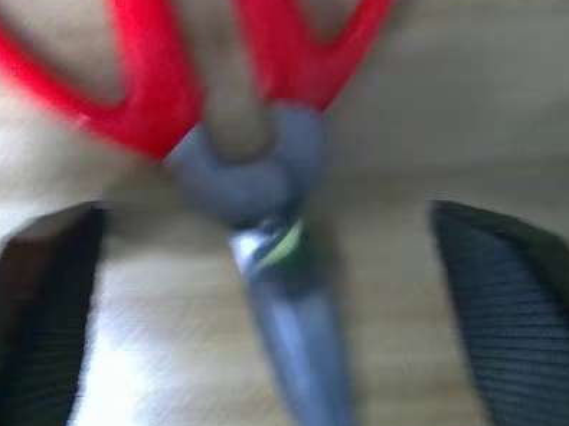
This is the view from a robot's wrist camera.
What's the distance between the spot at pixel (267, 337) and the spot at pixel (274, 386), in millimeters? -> 12 millimeters.
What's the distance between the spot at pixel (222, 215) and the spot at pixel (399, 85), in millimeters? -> 41 millimeters.
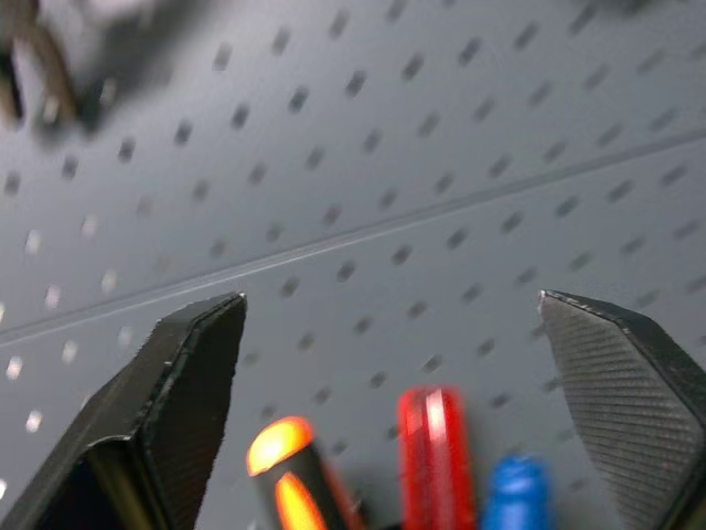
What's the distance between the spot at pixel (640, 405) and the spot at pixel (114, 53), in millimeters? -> 220 millimeters.
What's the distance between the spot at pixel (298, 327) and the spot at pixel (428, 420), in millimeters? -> 71 millimeters.
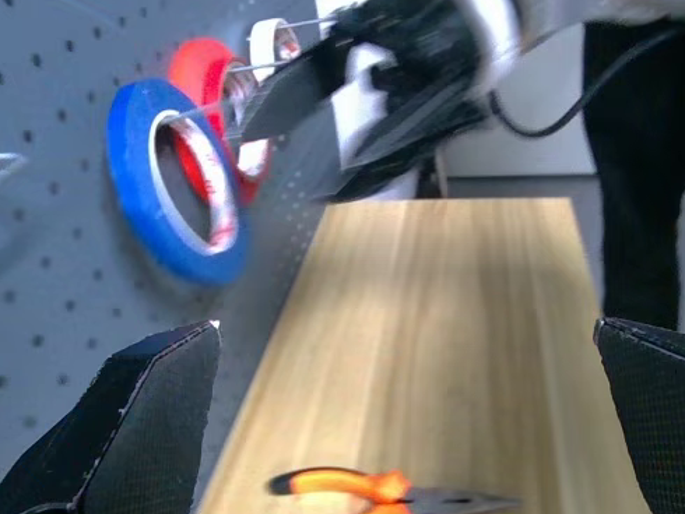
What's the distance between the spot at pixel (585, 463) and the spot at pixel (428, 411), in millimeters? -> 112 millimeters.
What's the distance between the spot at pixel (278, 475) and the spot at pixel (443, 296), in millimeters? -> 232 millimeters.
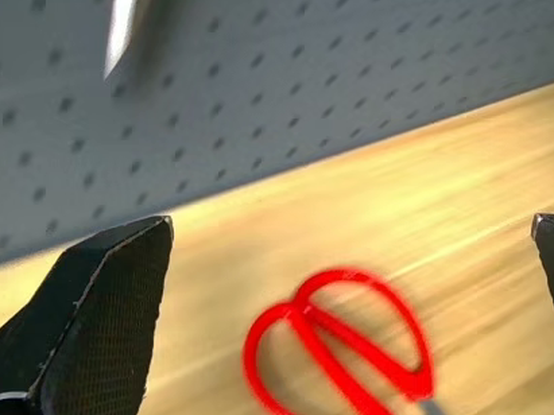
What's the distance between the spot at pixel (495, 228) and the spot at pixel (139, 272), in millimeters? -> 274 millimeters.
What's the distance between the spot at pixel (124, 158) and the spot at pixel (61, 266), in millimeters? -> 222 millimeters.
